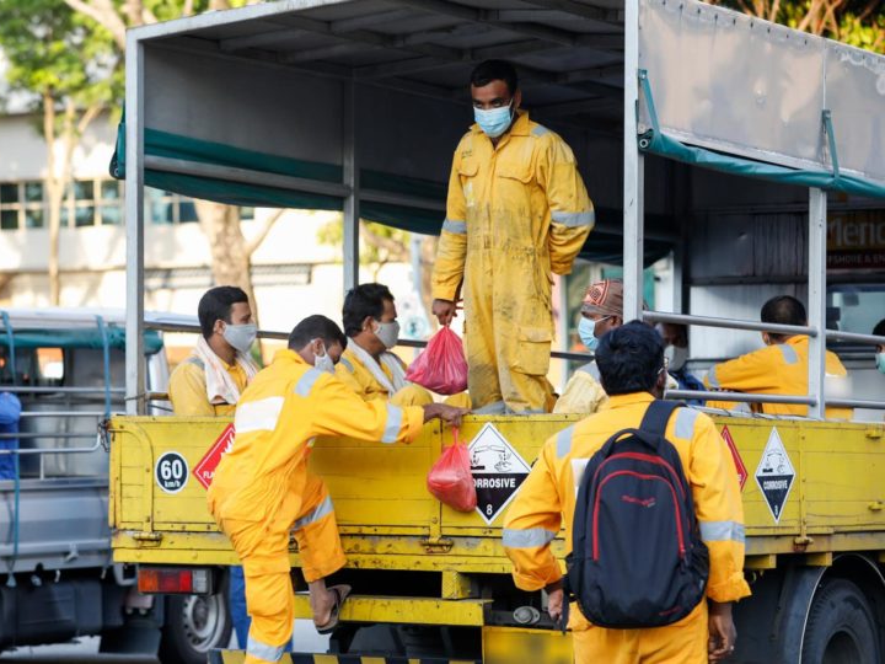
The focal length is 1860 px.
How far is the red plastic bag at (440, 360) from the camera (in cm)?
801.6
